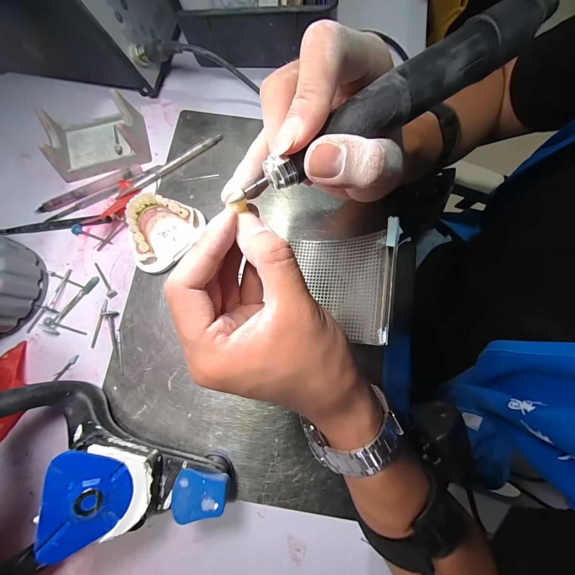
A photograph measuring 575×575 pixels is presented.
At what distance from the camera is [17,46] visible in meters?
0.28

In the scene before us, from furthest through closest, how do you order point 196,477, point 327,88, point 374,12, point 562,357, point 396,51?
point 374,12, point 396,51, point 196,477, point 562,357, point 327,88

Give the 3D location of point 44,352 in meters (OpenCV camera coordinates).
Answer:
(-0.242, 0.065, 0.257)

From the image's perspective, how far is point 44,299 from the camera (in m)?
0.27

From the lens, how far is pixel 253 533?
22.5 cm

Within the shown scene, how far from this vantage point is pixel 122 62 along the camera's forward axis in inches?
10.90

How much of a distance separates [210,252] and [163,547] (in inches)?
10.53

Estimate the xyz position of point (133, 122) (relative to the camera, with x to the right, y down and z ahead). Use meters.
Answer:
(-0.168, -0.181, 0.282)

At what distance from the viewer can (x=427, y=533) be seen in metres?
0.16

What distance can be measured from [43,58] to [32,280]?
0.25 metres

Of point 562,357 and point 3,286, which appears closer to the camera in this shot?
point 562,357

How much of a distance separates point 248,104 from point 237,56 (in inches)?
2.06

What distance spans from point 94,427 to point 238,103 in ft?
1.23

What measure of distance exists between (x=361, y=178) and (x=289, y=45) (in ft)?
0.95

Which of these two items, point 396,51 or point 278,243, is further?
point 396,51

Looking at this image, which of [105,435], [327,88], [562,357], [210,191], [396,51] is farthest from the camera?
[396,51]

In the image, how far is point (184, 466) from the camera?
214mm

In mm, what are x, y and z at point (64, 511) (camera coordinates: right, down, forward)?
(-151, 151, 174)

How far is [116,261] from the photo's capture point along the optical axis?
0.910 ft

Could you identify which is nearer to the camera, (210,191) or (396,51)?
(210,191)

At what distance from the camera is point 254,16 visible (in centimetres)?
26.7

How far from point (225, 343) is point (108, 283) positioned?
221 millimetres

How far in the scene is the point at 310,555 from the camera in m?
0.22
